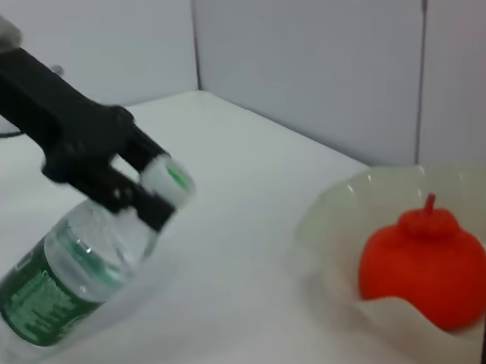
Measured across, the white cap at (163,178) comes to three centimetres.
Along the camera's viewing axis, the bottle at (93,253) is forty centimetres out.
